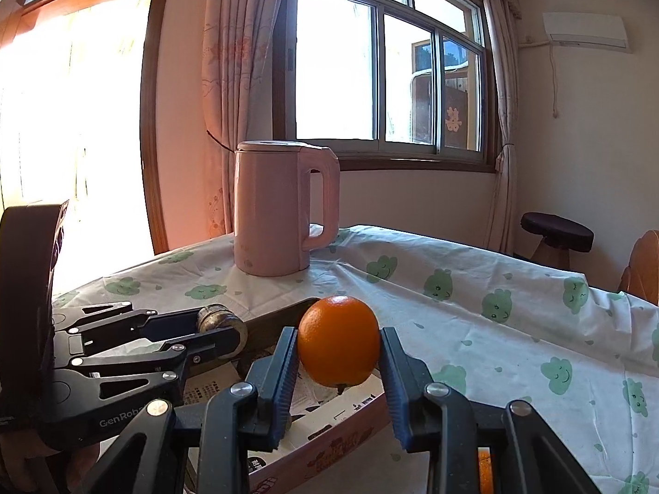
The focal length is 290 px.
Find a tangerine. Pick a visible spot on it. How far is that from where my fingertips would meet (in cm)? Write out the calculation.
Where the fingertips would meet: at (338, 339), depth ≈ 12.9 cm
Tangerine: at (339, 330), depth ≈ 10.6 cm
Ahead = object depth − fingertip depth = 10.6 − 12.9 = -2.3 cm
Right of the fingertips ≈ 0.0 cm
Down from the fingertips ≈ -1.0 cm
Distance = √(ahead² + right² + down²) = √((-2.3)² + 0.0² + (-1.0)²) = 2.5 cm
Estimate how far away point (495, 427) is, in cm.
6.2
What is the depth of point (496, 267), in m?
0.369
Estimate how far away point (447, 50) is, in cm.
151.7
